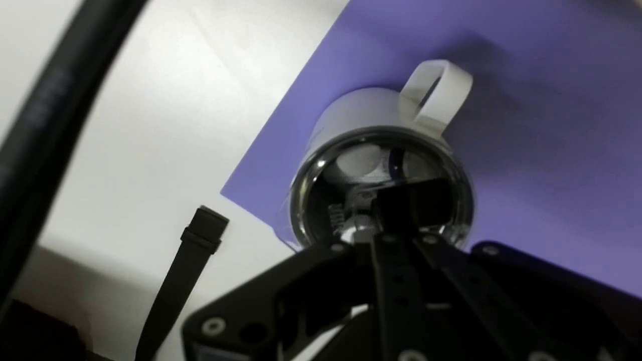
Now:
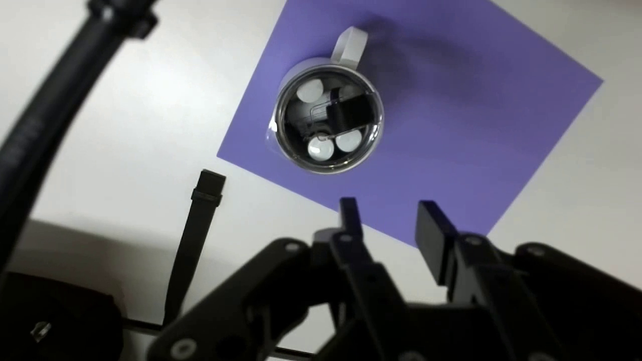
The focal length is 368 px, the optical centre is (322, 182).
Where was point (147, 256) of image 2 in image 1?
[122, 291]
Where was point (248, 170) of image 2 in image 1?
[259, 218]
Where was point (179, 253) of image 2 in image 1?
[159, 295]
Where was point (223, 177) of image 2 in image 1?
[226, 220]
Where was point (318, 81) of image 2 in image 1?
[374, 149]
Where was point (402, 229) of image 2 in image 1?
hidden
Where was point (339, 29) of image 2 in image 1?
[421, 52]
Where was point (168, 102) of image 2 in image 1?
[166, 114]
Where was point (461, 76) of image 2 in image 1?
[589, 148]
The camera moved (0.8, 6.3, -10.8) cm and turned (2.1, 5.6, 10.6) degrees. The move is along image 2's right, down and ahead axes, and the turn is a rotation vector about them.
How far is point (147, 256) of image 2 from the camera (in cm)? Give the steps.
Match in image 1: (122, 291)
Lens distortion: small
Corrected for the turn = (122, 291) rotated by (-2.1, -5.6, -10.6) degrees = (97, 354)
Shift in y = 354 - 256 = 98 px
Pixels from centre = 354 - 182 = 172 px
Depth = (focal length * move down - pixels from centre * move ahead) / shift = (368 * 6.3 - 172 * (-10.8)) / 98 = (2318.4 - (-1857.6)) / 98 = 4176 / 98 = 42.6 cm
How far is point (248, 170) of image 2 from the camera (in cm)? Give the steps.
Match in image 1: (259, 218)
Lens distortion: small
Corrected for the turn = (259, 218) rotated by (-2.1, -5.6, -10.6) degrees = (230, 247)
Shift in y = 247 - 170 = 77 px
Pixels from centre = 247 - 182 = 65 px
Depth = (focal length * move down - pixels from centre * move ahead) / shift = (368 * 6.3 - 65 * (-10.8)) / 77 = (2318.4 - (-702)) / 77 = 3020.4 / 77 = 39.2 cm
